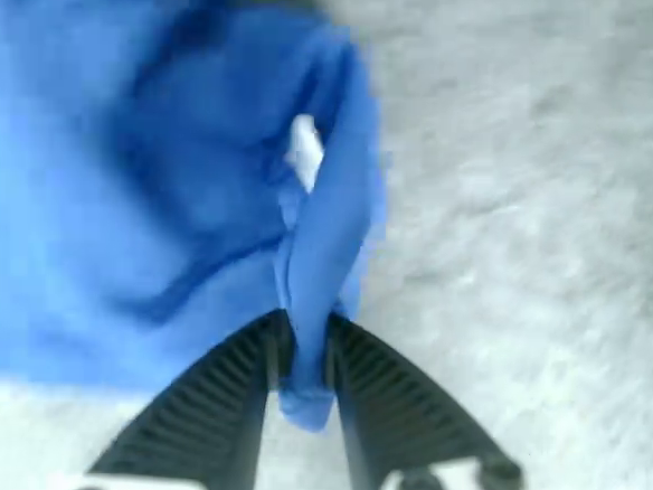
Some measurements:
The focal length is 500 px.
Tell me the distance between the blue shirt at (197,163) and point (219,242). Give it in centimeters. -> 2.5 centimeters
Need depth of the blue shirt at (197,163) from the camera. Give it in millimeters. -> 150 millimeters
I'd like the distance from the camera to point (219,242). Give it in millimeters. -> 159 millimeters
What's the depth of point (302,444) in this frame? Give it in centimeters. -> 19.9 centimeters
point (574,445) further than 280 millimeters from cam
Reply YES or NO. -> NO
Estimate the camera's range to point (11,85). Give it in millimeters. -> 139 millimeters
